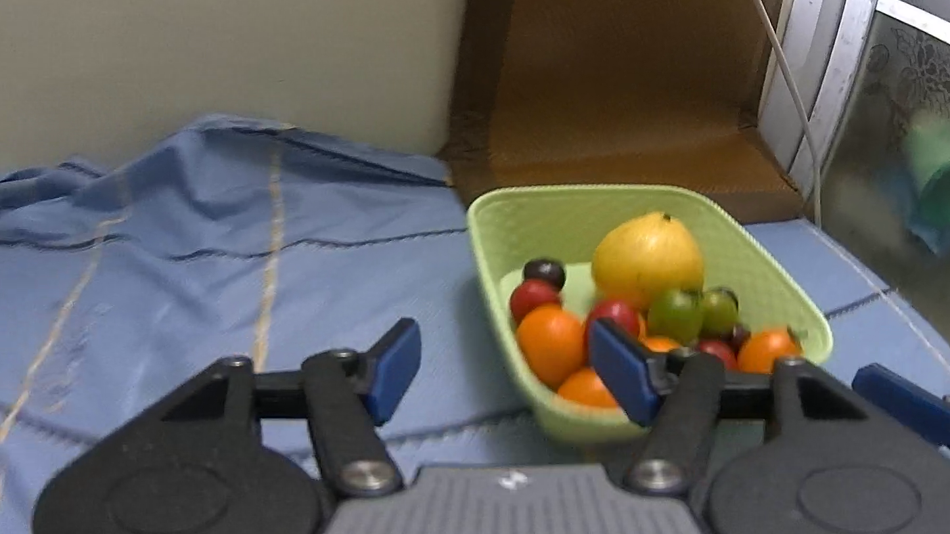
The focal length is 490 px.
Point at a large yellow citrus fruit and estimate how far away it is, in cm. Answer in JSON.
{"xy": [652, 254], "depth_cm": 24.8}
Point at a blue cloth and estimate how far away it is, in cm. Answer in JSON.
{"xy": [115, 284], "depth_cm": 24.1}
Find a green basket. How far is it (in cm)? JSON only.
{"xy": [560, 221], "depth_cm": 31.1}
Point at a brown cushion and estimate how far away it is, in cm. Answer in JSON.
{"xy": [615, 49], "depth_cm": 42.1}
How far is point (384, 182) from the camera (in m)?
0.396
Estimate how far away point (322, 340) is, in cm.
24.5
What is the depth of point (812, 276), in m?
0.349
